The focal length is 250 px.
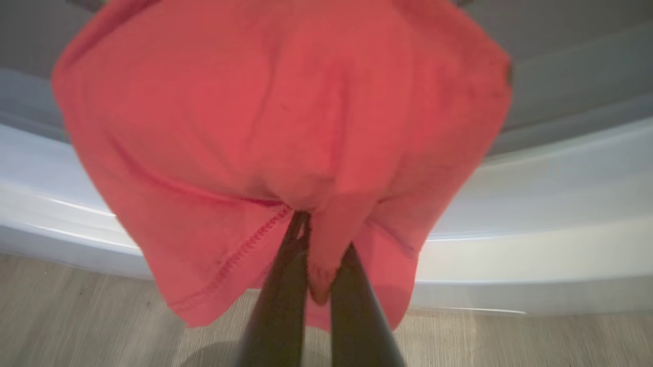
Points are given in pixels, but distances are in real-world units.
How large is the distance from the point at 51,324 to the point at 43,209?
36.7 cm

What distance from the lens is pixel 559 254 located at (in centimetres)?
10.1

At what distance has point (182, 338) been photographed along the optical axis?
33.7 cm

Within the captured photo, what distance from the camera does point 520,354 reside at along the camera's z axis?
0.335m

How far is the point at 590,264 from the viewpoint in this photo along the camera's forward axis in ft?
0.317

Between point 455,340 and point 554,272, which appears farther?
point 455,340

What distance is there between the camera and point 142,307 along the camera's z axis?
351 millimetres

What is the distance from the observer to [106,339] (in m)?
0.327

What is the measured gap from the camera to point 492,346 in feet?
1.116

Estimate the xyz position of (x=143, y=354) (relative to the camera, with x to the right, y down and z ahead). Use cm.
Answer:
(-24.1, 23.7, 32.0)

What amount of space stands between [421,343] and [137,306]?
0.404 m

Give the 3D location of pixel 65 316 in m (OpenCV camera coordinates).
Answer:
(-0.378, 0.204, 0.342)

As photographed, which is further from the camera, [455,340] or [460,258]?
[455,340]

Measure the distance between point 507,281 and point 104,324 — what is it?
18.94 inches

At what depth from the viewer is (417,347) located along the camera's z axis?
13.35 inches

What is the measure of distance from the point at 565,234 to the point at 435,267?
56 mm

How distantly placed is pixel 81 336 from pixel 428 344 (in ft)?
1.582

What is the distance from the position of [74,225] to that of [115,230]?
2.3cm

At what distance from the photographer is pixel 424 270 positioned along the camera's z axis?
13.2 centimetres

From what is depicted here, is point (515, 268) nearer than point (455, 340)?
Yes

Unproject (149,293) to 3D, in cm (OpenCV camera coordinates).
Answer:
(-25.8, 17.3, 36.1)
